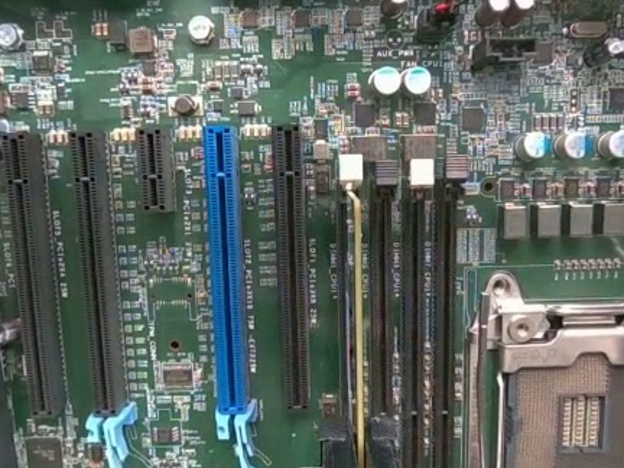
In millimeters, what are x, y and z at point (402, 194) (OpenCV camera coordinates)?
(28, -12, 180)

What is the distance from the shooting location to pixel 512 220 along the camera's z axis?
0.177 meters

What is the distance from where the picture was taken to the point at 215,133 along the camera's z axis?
0.559ft

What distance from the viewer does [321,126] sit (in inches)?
7.04

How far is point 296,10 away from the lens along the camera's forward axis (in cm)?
17.6

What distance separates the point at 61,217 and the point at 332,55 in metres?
0.100

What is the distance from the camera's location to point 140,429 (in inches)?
7.54

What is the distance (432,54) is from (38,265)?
13.9cm

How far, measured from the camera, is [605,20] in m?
0.175

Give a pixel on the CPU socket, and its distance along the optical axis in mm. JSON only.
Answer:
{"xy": [581, 403], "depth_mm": 188}

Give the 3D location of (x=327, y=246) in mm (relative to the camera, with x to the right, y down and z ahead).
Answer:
(5, 4, 184)

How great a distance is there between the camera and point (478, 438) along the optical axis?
7.43 inches

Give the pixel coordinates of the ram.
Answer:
[360, 332]

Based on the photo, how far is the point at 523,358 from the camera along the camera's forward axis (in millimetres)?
181

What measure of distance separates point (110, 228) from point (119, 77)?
47 mm

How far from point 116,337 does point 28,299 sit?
29mm
